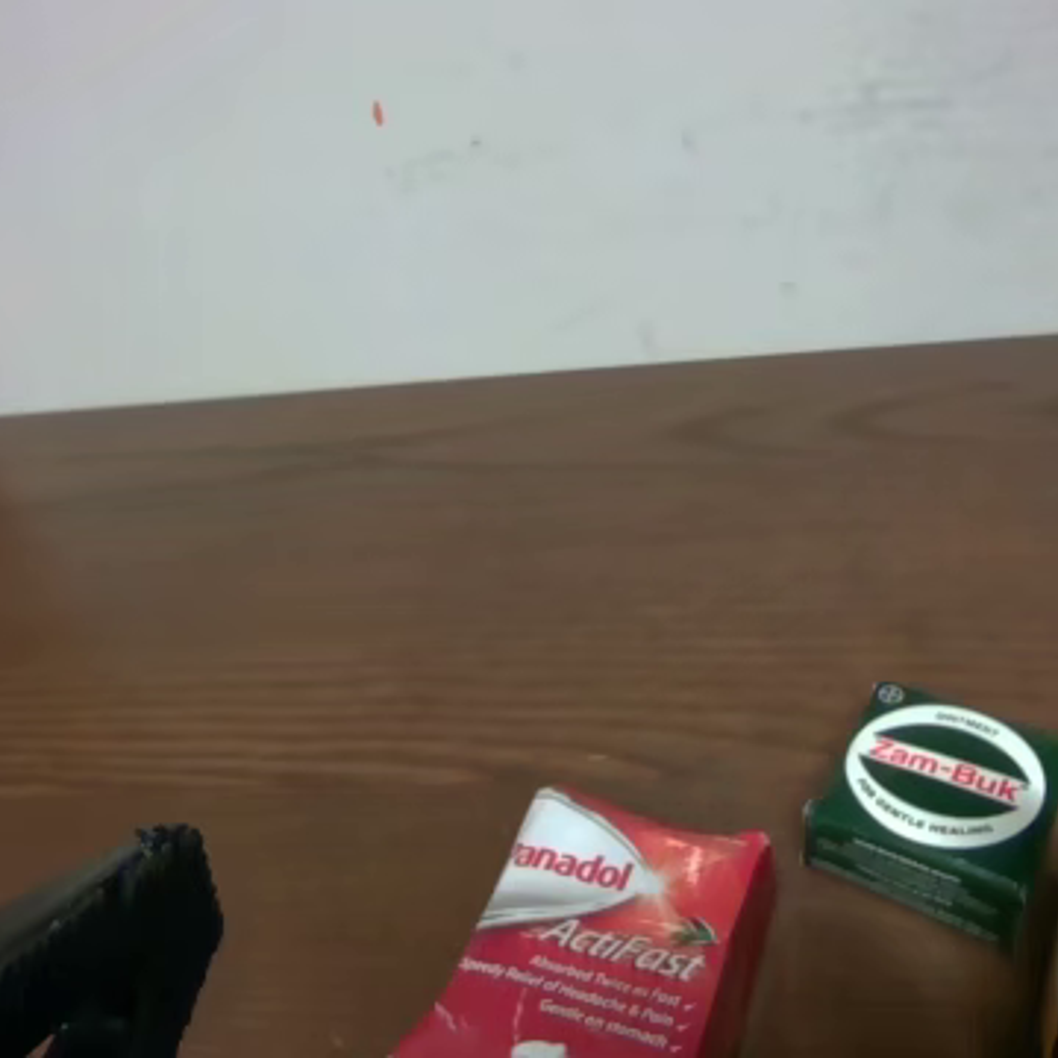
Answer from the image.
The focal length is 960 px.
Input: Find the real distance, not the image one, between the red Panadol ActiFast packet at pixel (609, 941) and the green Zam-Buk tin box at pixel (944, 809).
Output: 10.1 centimetres
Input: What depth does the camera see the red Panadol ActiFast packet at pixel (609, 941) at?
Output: 23.2 centimetres
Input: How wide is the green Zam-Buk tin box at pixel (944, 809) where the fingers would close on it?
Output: 6.0 centimetres
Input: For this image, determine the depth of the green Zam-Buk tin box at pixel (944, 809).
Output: 26.6 centimetres
